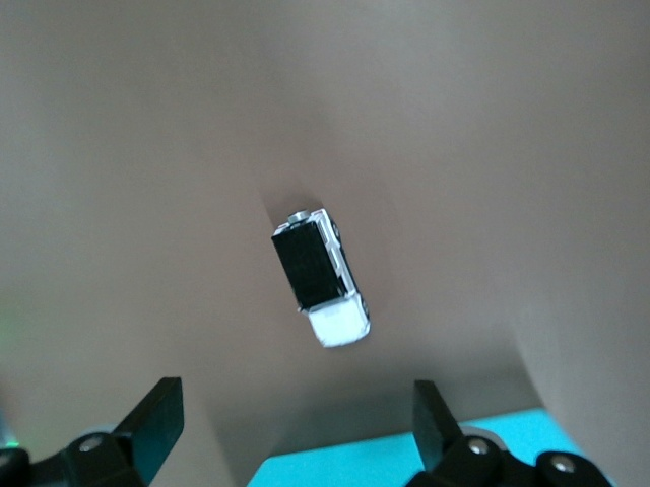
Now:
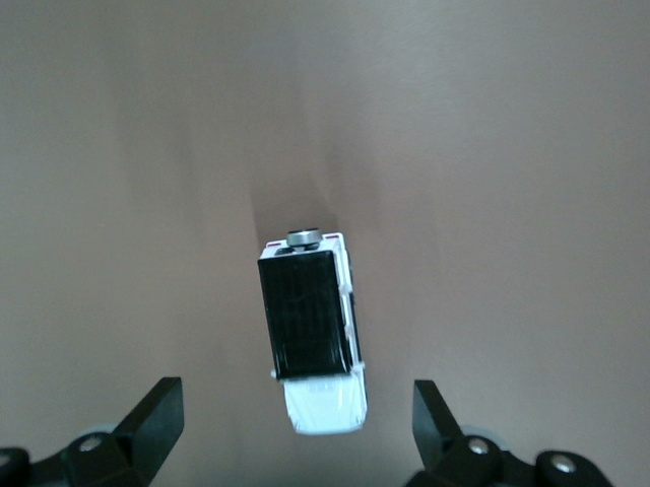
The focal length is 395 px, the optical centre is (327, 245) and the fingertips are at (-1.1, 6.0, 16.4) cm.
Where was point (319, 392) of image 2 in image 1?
[331, 315]
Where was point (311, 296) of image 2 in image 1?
[308, 252]
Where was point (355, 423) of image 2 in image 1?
[362, 332]
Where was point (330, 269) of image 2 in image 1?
[316, 232]
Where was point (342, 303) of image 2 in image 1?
[331, 253]
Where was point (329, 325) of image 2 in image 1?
[324, 267]
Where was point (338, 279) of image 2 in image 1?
[324, 238]
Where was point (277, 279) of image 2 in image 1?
[285, 247]
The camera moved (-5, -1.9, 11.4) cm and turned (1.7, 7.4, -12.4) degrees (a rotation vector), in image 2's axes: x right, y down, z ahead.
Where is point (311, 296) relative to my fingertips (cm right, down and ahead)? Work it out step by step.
Same point in image 1: (308, 252)
Lens distortion: small
With the camera's turn undone = (308, 252) rotated by (-1.7, -7.4, 12.4) degrees = (254, 254)
Disparity in x = 254 − 311 = -57 px
Pixels from centre = 254 − 327 = -73 px
Depth = (focal length × move right − pixels from centre × move ahead) / disparity = (395 × (-5) − (-73) × 11.4) / (-57) = (-1975 − (-832.2)) / (-57) = -1142.8 / (-57) = 20.0 cm
Right of the camera = (x − centre x) × depth / focal length = (311 − 327) × 20.0 / 395 = -0.8 cm
Down from the camera = (y − centre y) × depth / focal length = (296 − 245) × 20.0 / 395 = 2.6 cm
Offset = (right, down, depth) − fingertips = (-0.8, 2.6, 20.0) − (-1.1, 6.0, 16.4) = (0.3, -3.4, 3.6) cm
Between the fingers? no
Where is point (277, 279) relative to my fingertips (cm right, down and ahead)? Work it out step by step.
Same point in image 1: (285, 247)
Lens distortion: small
With the camera's turn undone = (285, 247) rotated by (-1.7, -7.4, 12.4) degrees = (232, 244)
Disparity in x = 232 − 277 = -45 px
Pixels from centre = 232 − 327 = -95 px
Depth = (focal length × move right − pixels from centre × move ahead) / disparity = (395 × (-5) − (-95) × 11.4) / (-45) = (-1975 − (-1083)) / (-45) = -892 / (-45) = 19.8 cm
Right of the camera = (x − centre x) × depth / focal length = (277 − 327) × 19.8 / 395 = -2.5 cm
Down from the camera = (y − centre y) × depth / focal length = (279 − 245) × 19.8 / 395 = 1.7 cm
Offset = (right, down, depth) − fingertips = (-2.5, 1.7, 19.8) − (-1.1, 6.0, 16.4) = (-1.4, -4.3, 3.4) cm
Between the fingers? no
